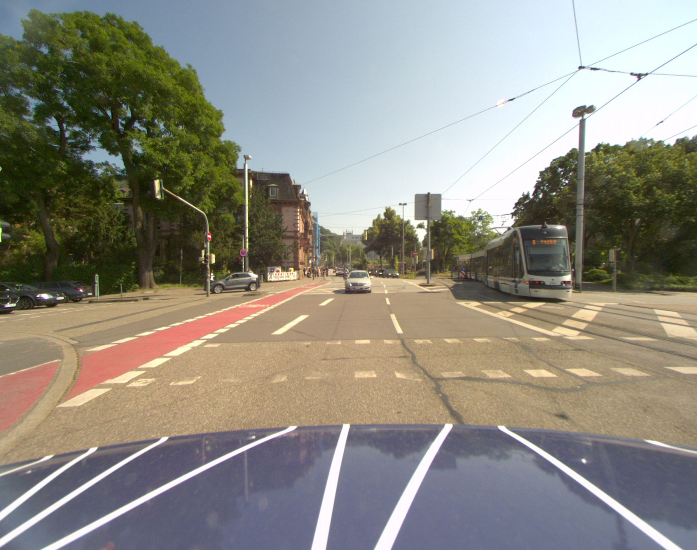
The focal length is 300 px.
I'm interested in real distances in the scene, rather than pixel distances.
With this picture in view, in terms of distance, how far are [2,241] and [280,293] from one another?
14.8 meters

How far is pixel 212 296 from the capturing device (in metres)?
20.8

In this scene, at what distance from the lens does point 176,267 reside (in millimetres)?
31245

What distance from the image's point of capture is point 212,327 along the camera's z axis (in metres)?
9.10

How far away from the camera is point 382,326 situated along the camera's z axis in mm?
9063

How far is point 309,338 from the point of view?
7.38 metres

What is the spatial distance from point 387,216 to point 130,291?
140 feet

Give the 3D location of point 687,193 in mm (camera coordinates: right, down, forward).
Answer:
(26564, -6431, 23832)

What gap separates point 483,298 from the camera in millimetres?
17291

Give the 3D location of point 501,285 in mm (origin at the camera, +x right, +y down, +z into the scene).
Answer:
(9172, 604, 18176)

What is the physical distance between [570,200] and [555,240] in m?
22.5

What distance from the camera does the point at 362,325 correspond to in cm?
925

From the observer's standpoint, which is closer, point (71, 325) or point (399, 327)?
point (399, 327)

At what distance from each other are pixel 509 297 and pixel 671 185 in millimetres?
21041

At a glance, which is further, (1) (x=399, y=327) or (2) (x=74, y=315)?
(2) (x=74, y=315)

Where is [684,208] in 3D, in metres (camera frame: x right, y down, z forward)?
(25.79, -5.10, 23.35)

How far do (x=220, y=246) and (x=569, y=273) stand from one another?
27259 mm

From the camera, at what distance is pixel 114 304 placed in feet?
58.0

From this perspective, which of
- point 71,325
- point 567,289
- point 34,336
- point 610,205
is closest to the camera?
point 34,336

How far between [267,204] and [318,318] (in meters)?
24.8

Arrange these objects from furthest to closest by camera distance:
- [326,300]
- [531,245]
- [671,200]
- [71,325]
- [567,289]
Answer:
1. [671,200]
2. [326,300]
3. [531,245]
4. [567,289]
5. [71,325]

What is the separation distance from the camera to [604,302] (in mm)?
15847

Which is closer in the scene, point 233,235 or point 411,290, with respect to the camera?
point 411,290
